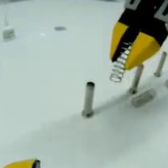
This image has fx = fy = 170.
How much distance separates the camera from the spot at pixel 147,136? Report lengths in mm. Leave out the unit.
222
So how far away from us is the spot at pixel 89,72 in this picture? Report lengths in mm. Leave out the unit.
338
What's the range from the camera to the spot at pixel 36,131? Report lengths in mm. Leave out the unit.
221
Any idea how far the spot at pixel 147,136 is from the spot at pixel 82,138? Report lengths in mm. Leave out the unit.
95
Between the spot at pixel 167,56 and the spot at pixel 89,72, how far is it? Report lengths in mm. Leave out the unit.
254
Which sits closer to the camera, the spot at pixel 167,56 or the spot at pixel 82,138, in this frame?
spot at pixel 82,138
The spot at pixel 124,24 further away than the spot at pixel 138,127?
Nope.
